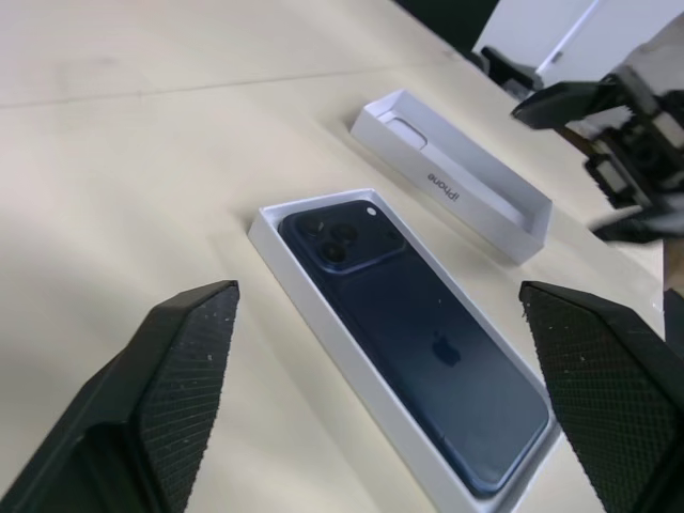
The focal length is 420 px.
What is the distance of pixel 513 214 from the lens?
1.246 feet

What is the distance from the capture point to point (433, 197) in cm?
33.2

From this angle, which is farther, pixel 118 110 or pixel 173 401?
pixel 118 110

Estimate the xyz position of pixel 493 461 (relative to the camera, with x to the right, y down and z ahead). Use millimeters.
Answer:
(66, 88, 179)

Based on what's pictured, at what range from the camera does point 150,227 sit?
0.191 m

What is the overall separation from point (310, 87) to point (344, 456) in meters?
0.290

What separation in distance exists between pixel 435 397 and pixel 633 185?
0.162 metres

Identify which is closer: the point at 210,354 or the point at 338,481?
the point at 210,354

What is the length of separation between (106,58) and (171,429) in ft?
0.869

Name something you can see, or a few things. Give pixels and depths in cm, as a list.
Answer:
- lid [470,204]: 32.6 cm

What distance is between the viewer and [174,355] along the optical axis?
6.7cm

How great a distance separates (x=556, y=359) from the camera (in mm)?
86

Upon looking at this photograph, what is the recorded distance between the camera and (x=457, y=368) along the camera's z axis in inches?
8.09

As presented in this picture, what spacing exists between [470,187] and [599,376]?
321mm

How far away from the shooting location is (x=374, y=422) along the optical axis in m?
0.184

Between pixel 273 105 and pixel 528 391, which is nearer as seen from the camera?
pixel 528 391

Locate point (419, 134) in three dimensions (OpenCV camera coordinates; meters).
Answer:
(0.072, -0.114, 0.385)

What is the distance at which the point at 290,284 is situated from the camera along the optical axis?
0.203 m
